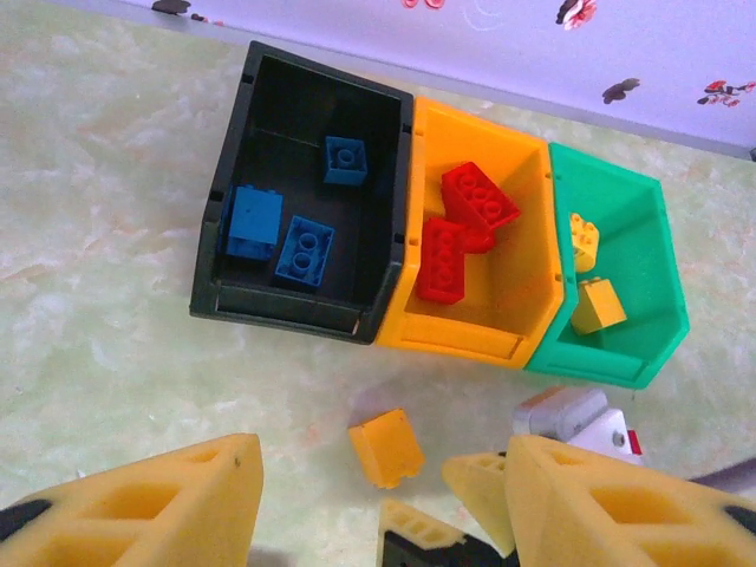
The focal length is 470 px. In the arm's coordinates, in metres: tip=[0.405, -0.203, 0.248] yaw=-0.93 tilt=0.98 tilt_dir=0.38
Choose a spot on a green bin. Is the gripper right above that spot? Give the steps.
Green bin: at (662, 278)
Going straight down, the gripper lands at: (251, 468)
Gap right in the image ≈ 0.304 m
Gap up in the image ≈ 0.152 m
Image right, in the arm's axes = (cos(yaw), sin(yaw)) = (cos(-0.93), sin(-0.93)) = (0.598, -0.802)
Image up, in the arm's axes = (-sin(yaw), cos(yaw)) = (0.802, 0.598)
Move = gap right × image right + gap up × image up = 0.304 × (0.598, -0.802) + 0.152 × (0.802, 0.598) = (0.304, -0.153) m
New position = tip + move = (0.405, -0.203) + (0.304, -0.153) = (0.709, -0.356) m
Length of the move = √(0.304² + (-0.153)²) = 0.340 m
Lined up (within 0.02 m)? 0.340 ≥ 0.02, so no
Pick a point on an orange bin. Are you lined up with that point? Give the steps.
Orange bin: at (532, 254)
Going straight down, the gripper lands at: (251, 468)
Gap right in the image ≈ 0.183 m
Gap up in the image ≈ 0.154 m
Image right, in the arm's axes = (cos(yaw), sin(yaw)) = (cos(-0.93), sin(-0.93)) = (0.598, -0.802)
Image up, in the arm's axes = (-sin(yaw), cos(yaw)) = (0.802, 0.598)
Move = gap right × image right + gap up × image up = 0.183 × (0.598, -0.802) + 0.154 × (0.802, 0.598) = (0.233, -0.055) m
New position = tip + move = (0.405, -0.203) + (0.233, -0.055) = (0.638, -0.258) m
Length of the move = √(0.233² + (-0.055)²) = 0.239 m
Lined up (within 0.02 m)? 0.239 ≥ 0.02, so no
